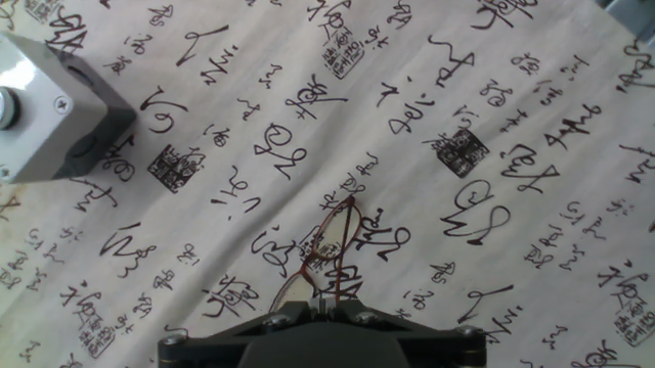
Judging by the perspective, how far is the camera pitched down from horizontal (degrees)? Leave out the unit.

83

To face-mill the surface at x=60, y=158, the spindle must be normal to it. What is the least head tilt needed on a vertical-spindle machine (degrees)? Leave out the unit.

89

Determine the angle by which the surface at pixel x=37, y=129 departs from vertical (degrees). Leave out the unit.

89

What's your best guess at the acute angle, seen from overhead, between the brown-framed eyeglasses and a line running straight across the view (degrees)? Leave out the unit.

58

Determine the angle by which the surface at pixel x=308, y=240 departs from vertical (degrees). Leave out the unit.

90

